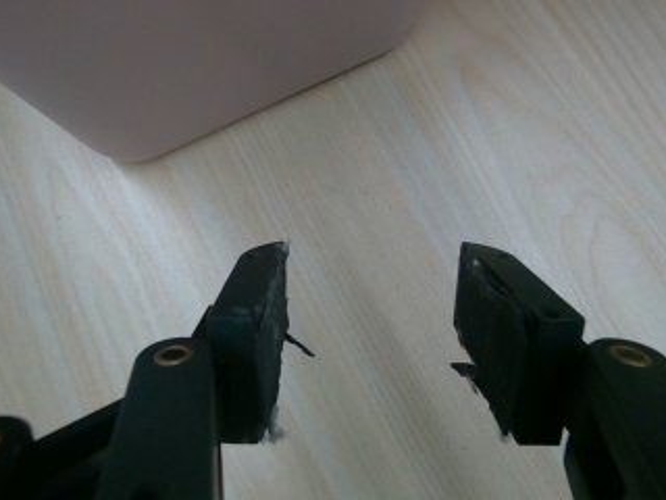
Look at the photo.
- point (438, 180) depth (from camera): 7.4 in
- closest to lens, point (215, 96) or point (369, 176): Point (215, 96)
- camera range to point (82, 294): 7.0 in
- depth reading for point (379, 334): 7.0 in
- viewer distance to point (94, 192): 7.3 in
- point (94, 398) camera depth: 6.8 in
